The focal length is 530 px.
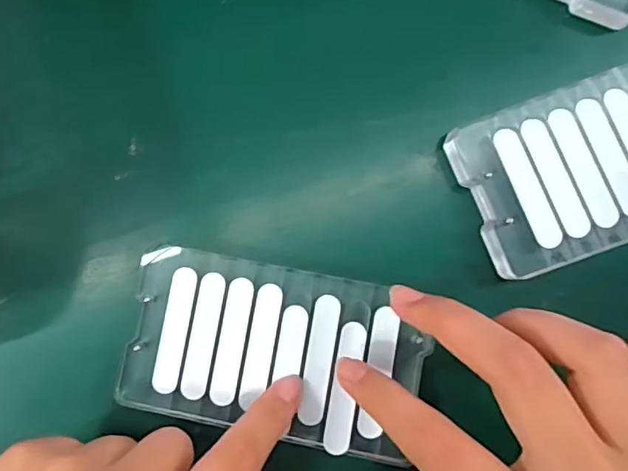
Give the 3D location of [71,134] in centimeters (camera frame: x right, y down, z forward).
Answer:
(-11.7, -4.8, 23.4)

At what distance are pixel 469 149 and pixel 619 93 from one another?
6.2cm

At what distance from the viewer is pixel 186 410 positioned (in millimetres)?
215

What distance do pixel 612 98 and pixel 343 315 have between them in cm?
14.3

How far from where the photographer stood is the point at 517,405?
0.585 ft

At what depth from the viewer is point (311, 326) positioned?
225mm

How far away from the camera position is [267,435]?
19.6cm

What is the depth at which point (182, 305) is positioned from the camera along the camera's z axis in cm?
21.8

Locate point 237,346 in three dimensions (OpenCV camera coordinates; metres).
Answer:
(-0.034, 0.046, 0.220)

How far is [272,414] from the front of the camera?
20.2 centimetres

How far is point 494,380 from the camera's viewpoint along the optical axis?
0.595ft

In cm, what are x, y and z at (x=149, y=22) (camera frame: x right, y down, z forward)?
(-8.0, -10.2, 23.9)

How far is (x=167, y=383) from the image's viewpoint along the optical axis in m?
0.215

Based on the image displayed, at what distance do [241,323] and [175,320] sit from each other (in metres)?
0.027

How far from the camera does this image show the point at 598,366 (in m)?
0.179
